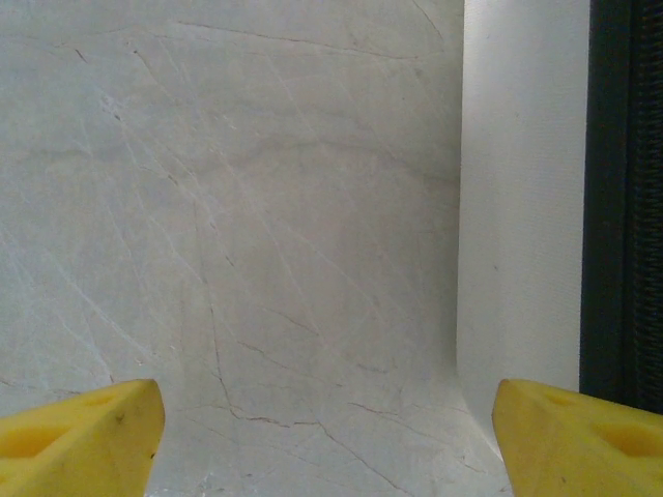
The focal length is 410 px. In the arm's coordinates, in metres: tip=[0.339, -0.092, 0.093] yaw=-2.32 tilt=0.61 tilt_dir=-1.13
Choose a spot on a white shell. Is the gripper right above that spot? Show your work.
White shell: at (519, 207)
Spot straight below the gripper: (281, 355)
Error right in the picture: about 0.066 m
Error up in the picture: about 0.051 m
Picture right, in the arm's axes = (cos(yaw), sin(yaw)) = (cos(-2.32), sin(-2.32)) = (-0.681, -0.732)
Picture up, in the arm's axes = (-sin(yaw), cos(yaw)) = (0.732, -0.681)
Move = error right * picture right + error up * picture up = 0.066 * (-0.681, -0.732) + 0.051 * (0.732, -0.681) = (-0.008, -0.083) m
New position = tip + move = (0.339, -0.092) + (-0.008, -0.083) = (0.331, -0.175) m
Length of the move = sqrt((-0.008)^2 + (-0.083)^2) = 0.083 m
Lined up (within 0.02 m)? 0.083 >= 0.02, so no
